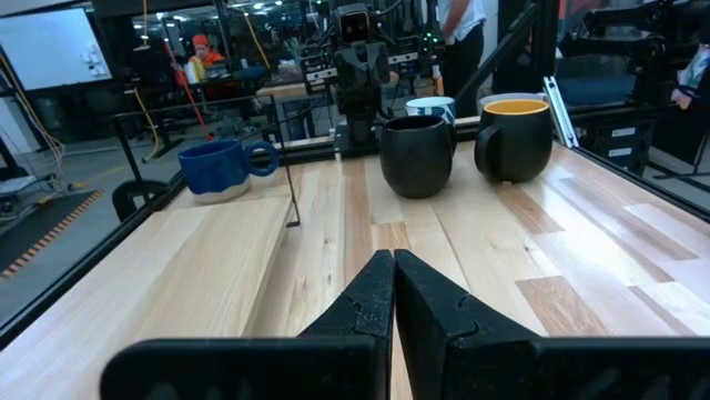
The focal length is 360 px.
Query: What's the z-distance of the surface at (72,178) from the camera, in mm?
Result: ~4088mm
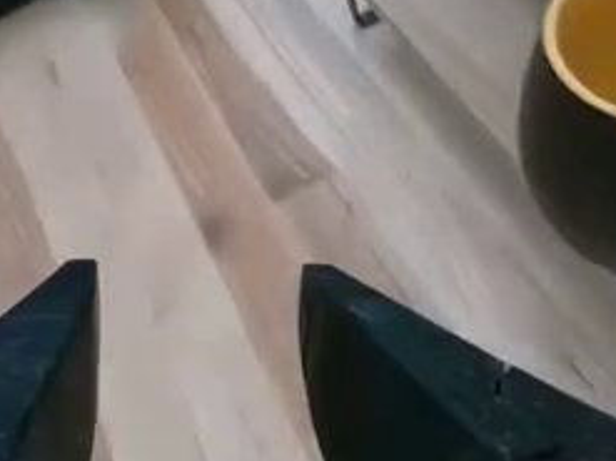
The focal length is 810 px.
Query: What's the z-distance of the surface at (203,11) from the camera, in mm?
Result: ~571mm
